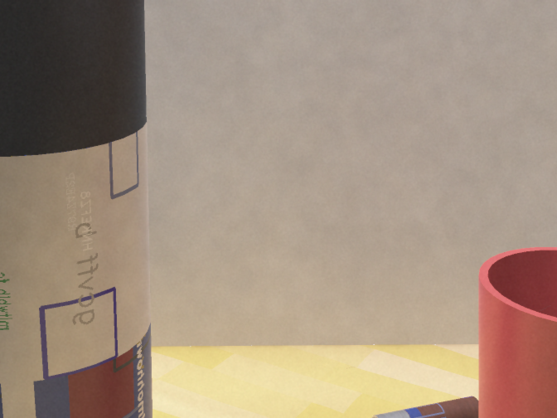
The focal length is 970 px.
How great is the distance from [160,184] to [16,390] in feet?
0.596

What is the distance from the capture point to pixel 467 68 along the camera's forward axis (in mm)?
465

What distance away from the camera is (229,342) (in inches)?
19.93

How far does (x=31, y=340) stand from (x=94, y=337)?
21 millimetres

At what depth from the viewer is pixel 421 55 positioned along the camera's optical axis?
462 millimetres

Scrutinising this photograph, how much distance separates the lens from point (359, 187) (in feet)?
1.582

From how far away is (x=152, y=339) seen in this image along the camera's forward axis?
0.503 metres

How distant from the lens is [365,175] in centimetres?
48.0

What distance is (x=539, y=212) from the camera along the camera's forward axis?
49.3cm

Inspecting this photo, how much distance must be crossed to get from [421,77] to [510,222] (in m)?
0.090

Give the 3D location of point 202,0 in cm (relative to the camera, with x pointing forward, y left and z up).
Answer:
(44.7, 3.5, 9.6)

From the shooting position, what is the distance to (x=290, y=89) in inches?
18.24

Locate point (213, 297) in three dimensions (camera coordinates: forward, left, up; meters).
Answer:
(0.497, 0.033, -0.045)

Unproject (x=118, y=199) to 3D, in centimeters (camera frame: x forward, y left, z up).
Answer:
(31.0, 5.1, 0.3)

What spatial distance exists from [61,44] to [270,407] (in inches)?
9.00

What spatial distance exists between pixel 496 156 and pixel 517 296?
14.0 cm

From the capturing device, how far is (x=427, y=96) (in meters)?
0.469
